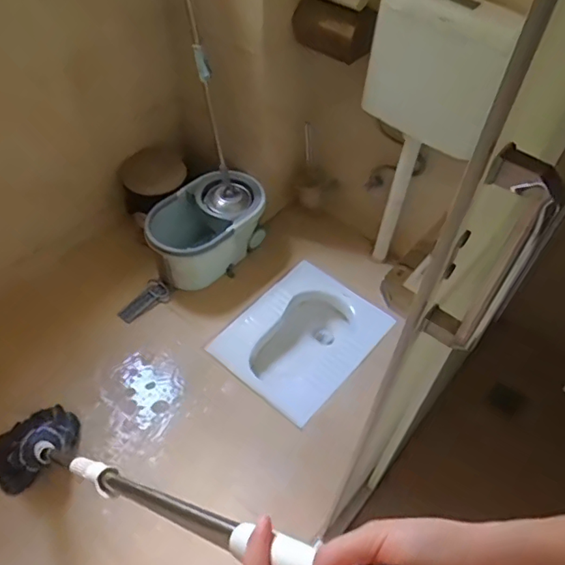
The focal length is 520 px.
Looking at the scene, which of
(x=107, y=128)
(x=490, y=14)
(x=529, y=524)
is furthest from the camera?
(x=107, y=128)

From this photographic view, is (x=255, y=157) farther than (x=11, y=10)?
Yes

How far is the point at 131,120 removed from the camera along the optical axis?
169.1 centimetres

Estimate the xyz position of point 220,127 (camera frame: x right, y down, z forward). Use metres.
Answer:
(-0.212, -0.530, 1.746)

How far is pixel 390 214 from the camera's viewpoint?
69.83 inches

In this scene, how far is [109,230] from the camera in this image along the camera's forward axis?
1815mm

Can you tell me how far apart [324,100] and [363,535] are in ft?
4.76

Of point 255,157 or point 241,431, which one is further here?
point 255,157

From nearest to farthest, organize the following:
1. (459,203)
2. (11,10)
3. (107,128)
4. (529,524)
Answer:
1. (529,524)
2. (459,203)
3. (11,10)
4. (107,128)

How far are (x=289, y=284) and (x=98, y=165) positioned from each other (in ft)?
2.48

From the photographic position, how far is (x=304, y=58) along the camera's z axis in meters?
1.48

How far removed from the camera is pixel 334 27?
55.61 inches

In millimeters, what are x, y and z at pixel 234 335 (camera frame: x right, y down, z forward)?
(-151, 167, 1633)

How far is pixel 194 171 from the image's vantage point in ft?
6.05

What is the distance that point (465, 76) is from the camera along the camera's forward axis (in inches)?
46.23

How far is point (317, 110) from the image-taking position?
5.289 ft

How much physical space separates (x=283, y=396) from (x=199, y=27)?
1.13 meters

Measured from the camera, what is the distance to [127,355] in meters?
1.62

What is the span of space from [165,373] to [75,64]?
97.9 centimetres

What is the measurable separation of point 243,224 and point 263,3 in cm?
66.2

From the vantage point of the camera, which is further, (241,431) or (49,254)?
(49,254)

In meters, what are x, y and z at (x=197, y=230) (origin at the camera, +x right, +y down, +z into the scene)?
(-0.292, -0.178, 1.755)

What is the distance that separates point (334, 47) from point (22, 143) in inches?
39.27
